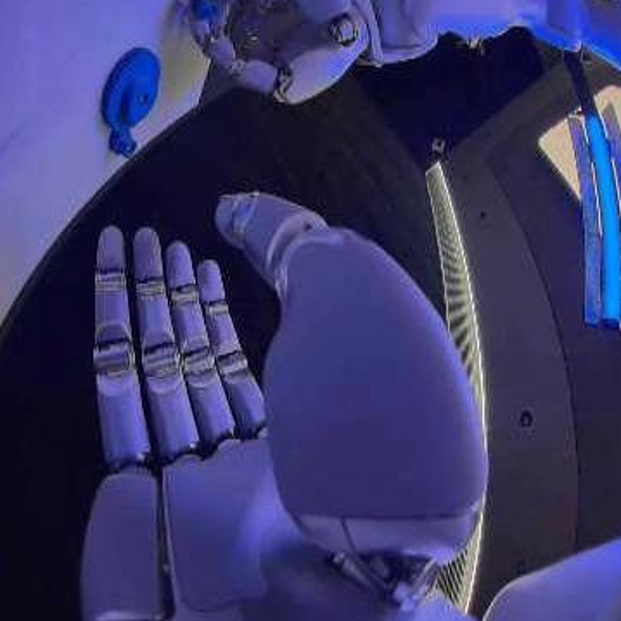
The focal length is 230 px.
measured depth of point (211, 73) (cm) ... 23
more distant of point (121, 85) / point (132, 170) ... point (132, 170)
estimated 3D distance, point (147, 153) to point (132, 170) (cm) ... 3
far object point (111, 201) vs point (137, 85) ... point (111, 201)
